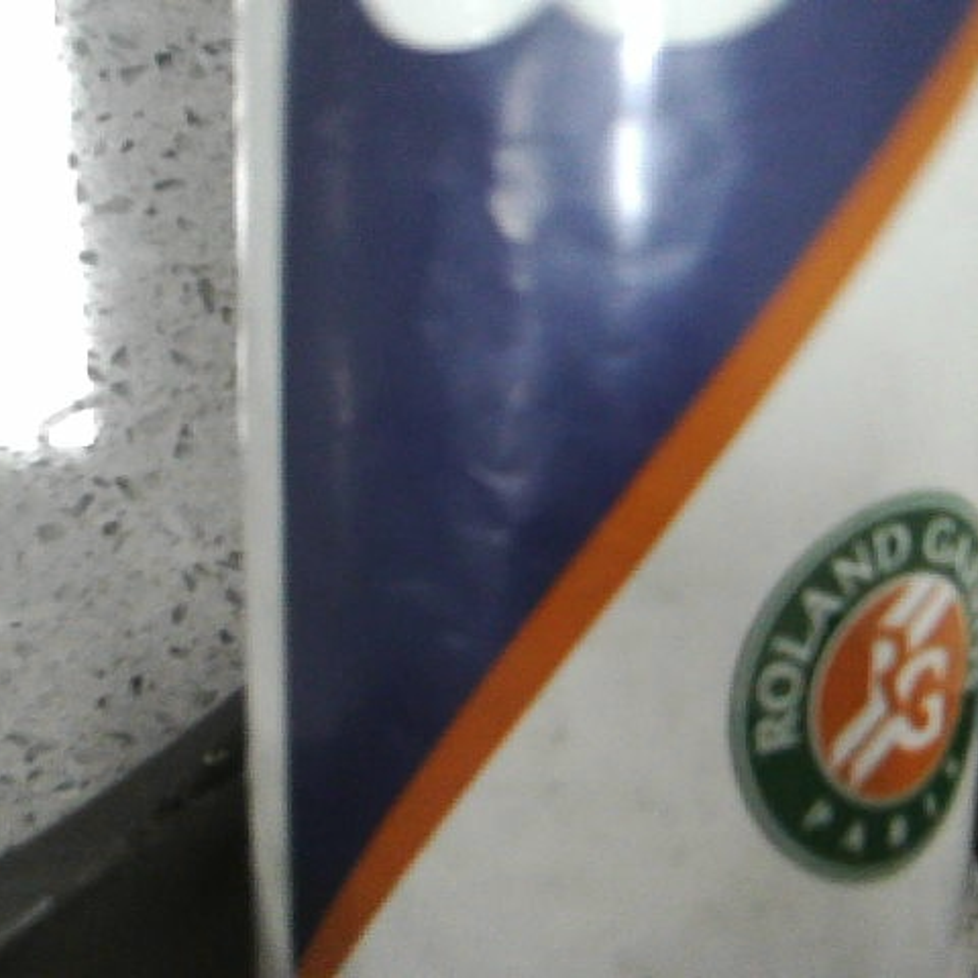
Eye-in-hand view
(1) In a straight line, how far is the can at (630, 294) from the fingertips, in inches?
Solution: 2.7in.
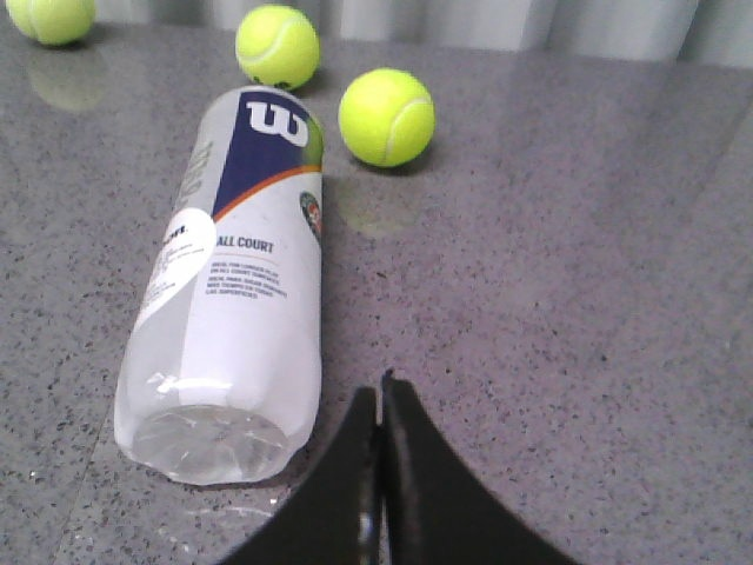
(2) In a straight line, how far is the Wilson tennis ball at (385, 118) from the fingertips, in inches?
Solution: 11.6in.
